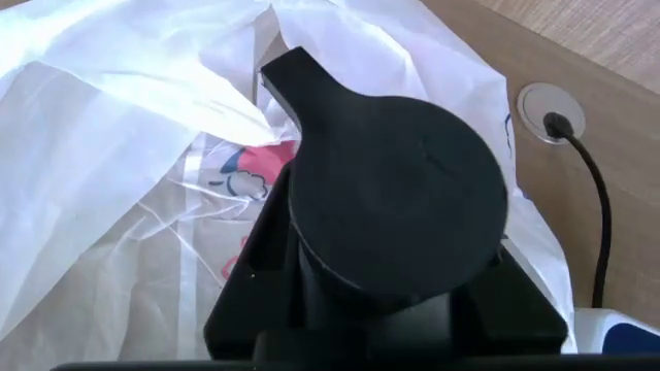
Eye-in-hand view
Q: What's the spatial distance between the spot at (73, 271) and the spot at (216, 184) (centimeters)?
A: about 7.3 cm
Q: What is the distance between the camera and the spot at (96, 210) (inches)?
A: about 6.1 in
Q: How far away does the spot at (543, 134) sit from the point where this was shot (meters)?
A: about 0.263 m
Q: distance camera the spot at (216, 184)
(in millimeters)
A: about 168 mm
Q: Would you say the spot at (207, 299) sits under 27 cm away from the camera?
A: yes
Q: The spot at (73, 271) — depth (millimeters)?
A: about 149 mm
